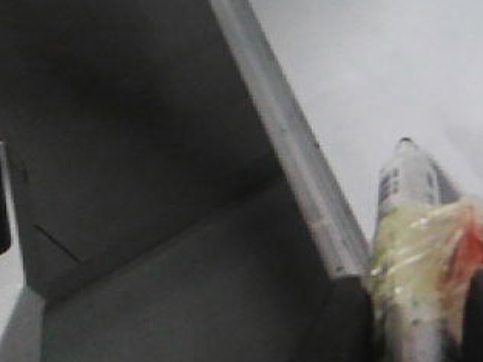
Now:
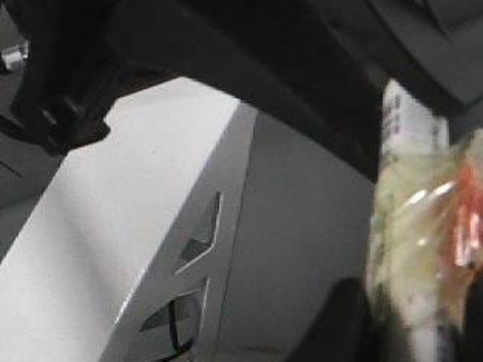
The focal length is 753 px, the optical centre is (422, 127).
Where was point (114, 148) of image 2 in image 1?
out of view
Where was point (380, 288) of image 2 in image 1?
moved
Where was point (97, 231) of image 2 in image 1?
out of view
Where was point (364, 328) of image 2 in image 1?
on the gripper
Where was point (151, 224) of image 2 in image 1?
out of view
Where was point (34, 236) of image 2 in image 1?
out of view
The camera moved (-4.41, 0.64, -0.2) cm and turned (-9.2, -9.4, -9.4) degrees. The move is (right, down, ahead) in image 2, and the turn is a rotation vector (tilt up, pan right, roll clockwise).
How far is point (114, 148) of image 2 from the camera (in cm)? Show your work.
Same point in image 1: out of view, so can't triangulate
Depth by eye ~ 46.8 cm
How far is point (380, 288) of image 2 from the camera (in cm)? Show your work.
Same point in image 1: it moved, so can't triangulate
Depth by eye ~ 11.3 cm
